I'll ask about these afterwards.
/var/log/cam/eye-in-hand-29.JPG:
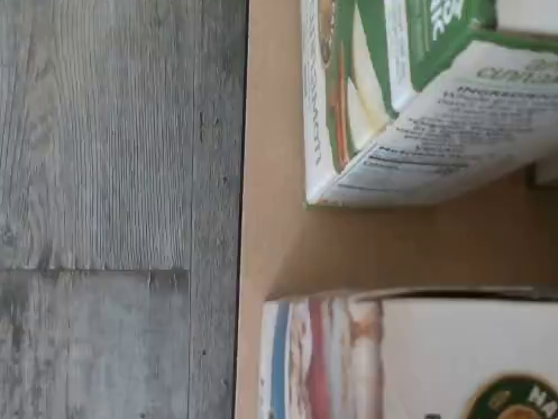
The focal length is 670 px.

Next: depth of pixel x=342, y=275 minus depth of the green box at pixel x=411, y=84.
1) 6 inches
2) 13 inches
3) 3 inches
1) 6 inches
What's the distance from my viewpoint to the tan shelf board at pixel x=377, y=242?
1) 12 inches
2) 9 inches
1) 12 inches
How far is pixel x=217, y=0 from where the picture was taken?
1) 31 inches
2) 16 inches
2) 16 inches
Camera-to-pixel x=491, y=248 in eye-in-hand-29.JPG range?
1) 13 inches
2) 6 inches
1) 13 inches
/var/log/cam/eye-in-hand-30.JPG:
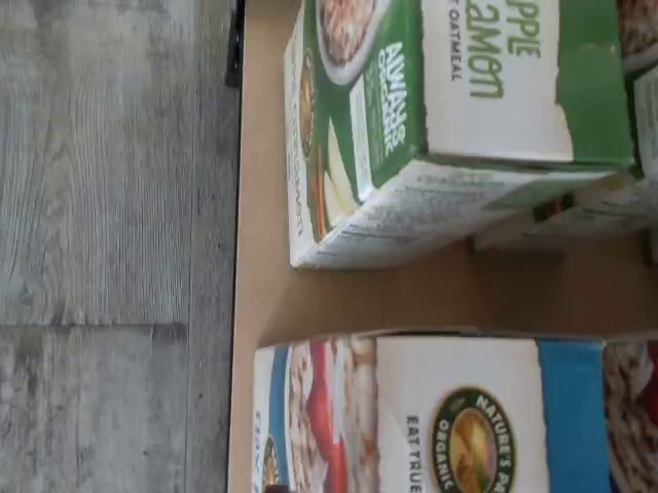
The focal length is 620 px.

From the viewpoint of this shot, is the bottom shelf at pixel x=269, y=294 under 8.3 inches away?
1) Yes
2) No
2) No
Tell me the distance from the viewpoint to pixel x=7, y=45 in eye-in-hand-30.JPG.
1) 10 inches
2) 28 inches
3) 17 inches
3) 17 inches
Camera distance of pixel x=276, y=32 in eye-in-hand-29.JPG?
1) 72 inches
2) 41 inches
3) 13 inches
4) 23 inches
3) 13 inches
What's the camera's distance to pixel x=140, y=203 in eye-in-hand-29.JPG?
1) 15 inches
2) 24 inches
1) 15 inches
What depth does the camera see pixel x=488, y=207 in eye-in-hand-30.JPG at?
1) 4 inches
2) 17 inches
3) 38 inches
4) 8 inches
4) 8 inches
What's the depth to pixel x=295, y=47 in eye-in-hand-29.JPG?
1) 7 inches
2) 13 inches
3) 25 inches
2) 13 inches
